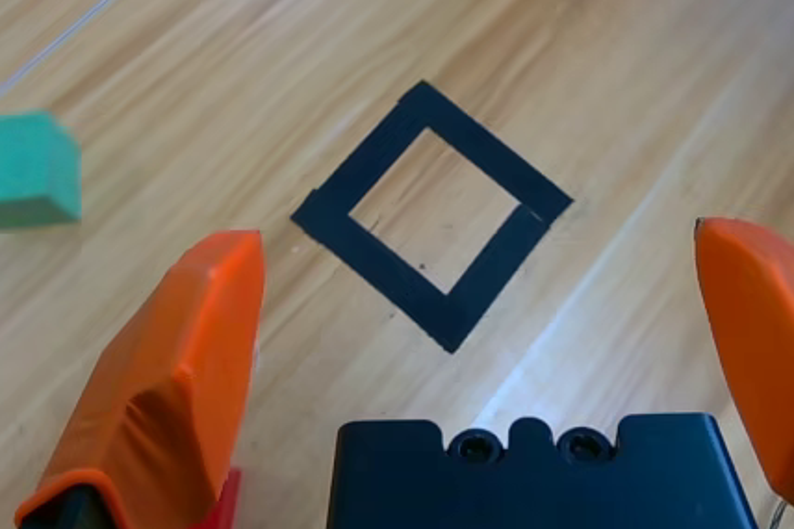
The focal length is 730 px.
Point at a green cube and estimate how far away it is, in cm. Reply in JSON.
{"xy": [15, 162], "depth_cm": 31.1}
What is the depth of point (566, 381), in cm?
34.7
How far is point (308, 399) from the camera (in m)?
0.33
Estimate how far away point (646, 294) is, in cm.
36.4
